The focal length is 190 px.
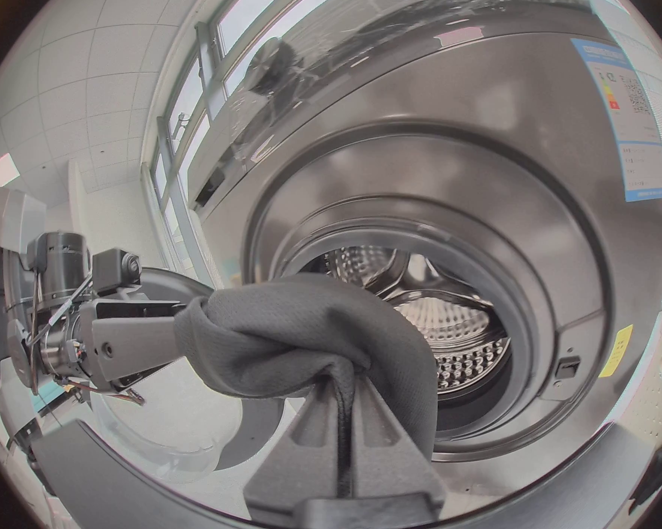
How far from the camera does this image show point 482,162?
0.295 feet

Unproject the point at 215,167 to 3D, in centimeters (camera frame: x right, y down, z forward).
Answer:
(-15.4, -13.0, 22.1)

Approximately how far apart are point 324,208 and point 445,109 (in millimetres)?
122

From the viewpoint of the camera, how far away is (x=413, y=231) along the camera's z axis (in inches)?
5.18

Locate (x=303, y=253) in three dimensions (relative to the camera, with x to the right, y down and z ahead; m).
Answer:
(-0.029, -0.012, 0.202)

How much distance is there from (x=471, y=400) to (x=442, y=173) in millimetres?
282

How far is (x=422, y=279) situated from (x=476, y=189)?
0.359 m

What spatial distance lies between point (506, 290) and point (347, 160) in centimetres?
15.2

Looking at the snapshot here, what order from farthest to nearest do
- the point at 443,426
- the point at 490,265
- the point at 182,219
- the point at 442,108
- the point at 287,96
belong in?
the point at 182,219 → the point at 443,426 → the point at 287,96 → the point at 490,265 → the point at 442,108

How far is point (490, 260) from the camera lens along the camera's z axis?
108 millimetres

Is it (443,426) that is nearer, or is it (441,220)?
(441,220)

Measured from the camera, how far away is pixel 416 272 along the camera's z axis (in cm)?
42.7

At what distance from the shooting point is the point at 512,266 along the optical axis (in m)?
0.101

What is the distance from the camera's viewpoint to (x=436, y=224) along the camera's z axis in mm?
123

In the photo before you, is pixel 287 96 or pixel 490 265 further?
pixel 287 96

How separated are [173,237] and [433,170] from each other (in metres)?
3.883

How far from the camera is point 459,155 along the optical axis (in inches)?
3.79

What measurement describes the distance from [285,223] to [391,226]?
118 millimetres

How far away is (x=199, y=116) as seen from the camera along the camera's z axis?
1.271 m

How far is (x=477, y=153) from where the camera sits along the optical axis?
89 mm

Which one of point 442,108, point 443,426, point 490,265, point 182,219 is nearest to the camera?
point 442,108

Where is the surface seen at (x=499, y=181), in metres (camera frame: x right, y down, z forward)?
(0.101, -0.051, 0.088)

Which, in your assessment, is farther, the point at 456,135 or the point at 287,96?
the point at 287,96
